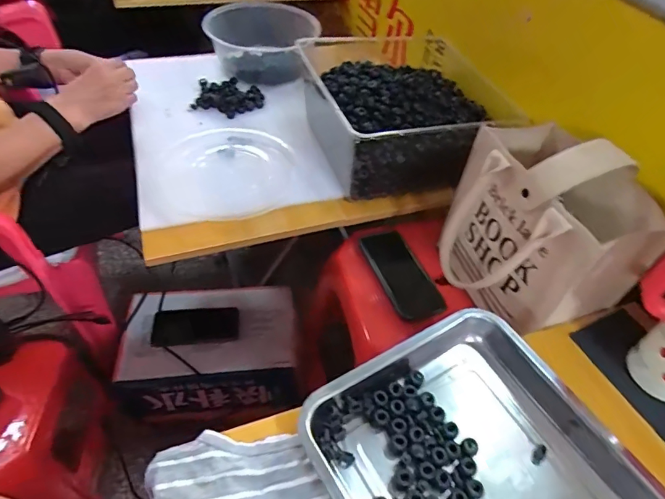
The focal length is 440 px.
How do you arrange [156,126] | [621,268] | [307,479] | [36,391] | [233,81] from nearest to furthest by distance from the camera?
[307,479], [621,268], [36,391], [156,126], [233,81]

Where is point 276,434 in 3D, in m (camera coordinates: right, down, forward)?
(-0.054, 0.180, 0.435)

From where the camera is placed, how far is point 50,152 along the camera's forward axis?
0.66 m

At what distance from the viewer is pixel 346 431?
434mm

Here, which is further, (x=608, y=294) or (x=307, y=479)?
(x=608, y=294)

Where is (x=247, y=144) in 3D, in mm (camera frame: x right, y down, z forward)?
(-144, -180, 771)

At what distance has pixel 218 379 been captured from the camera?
849 mm

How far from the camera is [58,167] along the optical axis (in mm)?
723

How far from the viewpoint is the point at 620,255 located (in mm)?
466

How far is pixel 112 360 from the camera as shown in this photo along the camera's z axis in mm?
817

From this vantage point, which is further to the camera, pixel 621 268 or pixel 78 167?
pixel 78 167

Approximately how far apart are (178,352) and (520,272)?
644 millimetres

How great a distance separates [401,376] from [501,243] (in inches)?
8.99

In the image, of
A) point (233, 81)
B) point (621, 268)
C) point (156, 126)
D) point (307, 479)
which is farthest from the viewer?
point (233, 81)

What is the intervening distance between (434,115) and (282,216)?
29.6 centimetres

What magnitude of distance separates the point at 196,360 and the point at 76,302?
9.70 inches

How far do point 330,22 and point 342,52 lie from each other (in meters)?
0.34

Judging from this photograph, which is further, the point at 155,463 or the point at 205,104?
the point at 205,104

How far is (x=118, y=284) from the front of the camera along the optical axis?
1.21 metres

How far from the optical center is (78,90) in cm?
70.1

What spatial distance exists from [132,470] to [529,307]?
81.9 cm

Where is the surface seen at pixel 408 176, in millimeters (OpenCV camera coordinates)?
(123, -117, 706)

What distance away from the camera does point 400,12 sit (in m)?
0.98
